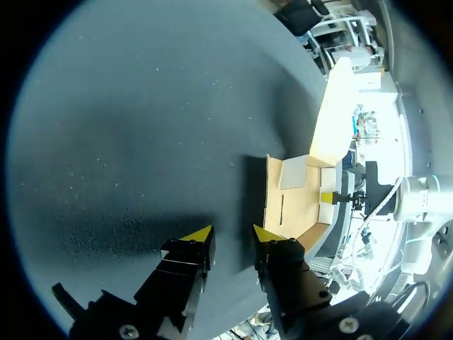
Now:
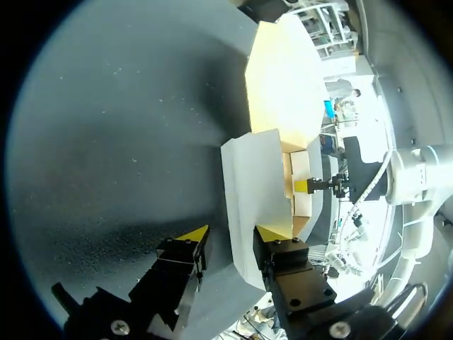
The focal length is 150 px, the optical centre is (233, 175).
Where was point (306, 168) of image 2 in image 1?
[333, 182]
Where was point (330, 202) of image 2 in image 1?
[343, 216]
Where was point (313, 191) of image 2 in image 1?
[337, 203]
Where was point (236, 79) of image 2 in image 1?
[292, 103]
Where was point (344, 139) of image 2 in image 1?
[365, 161]
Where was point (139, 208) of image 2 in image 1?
[231, 202]
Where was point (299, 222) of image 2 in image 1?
[319, 229]
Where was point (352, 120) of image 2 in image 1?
[373, 137]
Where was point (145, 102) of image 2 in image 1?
[240, 117]
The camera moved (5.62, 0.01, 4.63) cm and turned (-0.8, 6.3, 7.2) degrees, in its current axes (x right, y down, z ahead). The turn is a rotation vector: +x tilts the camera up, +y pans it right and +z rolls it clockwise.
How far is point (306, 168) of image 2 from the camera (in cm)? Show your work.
Same point in image 1: (333, 182)
Lens distortion: too large to triangulate
Estimated depth: about 27.7 cm
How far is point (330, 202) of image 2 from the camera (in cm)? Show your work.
Same point in image 1: (343, 216)
Lens distortion: too large to triangulate
Estimated depth: about 96.6 cm
